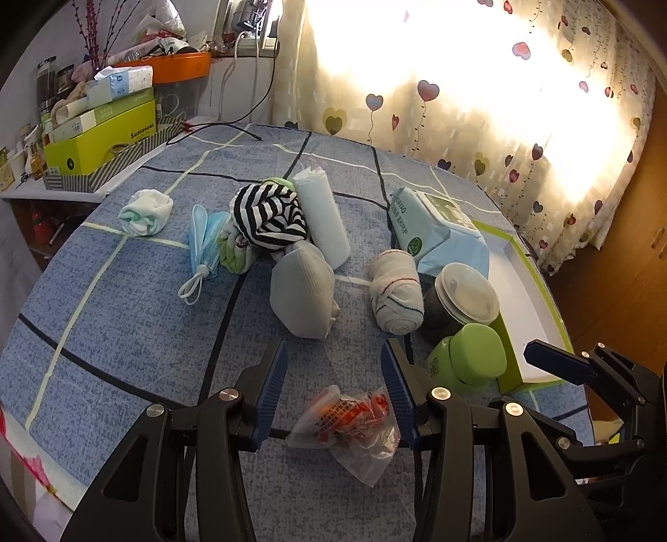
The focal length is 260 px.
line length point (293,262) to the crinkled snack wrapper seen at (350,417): 119 millimeters.
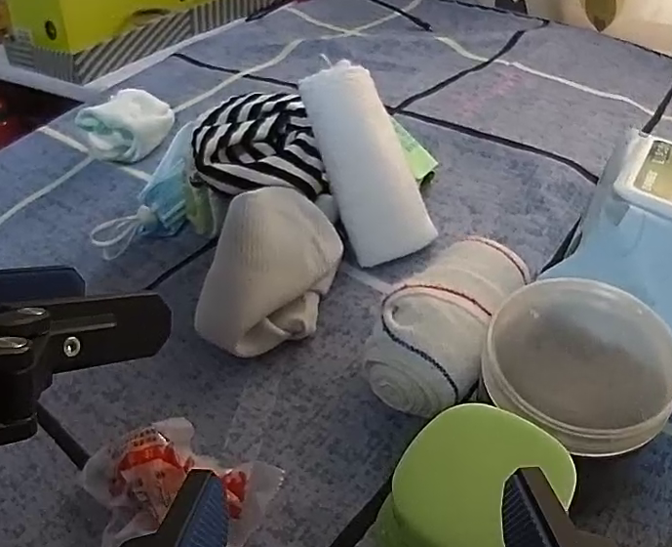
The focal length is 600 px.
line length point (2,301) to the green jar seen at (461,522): 156 millimeters.
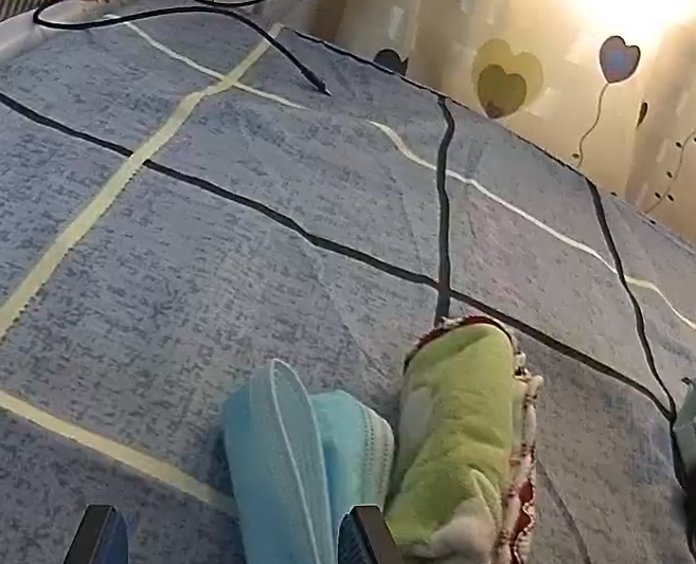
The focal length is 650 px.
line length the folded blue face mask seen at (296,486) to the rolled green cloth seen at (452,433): 49 millimeters.
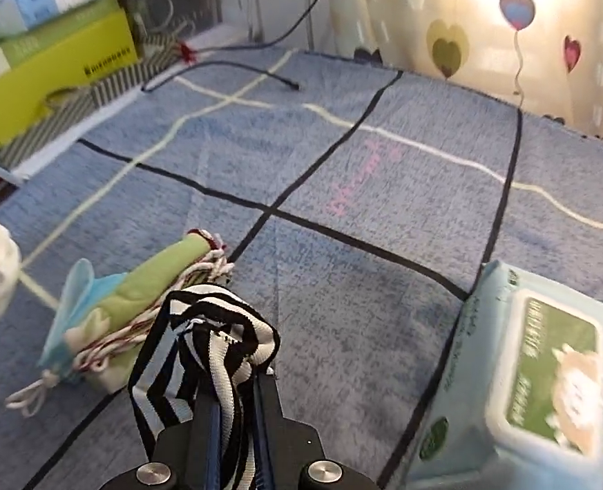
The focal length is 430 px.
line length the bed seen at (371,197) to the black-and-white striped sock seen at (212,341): 257 millimeters.
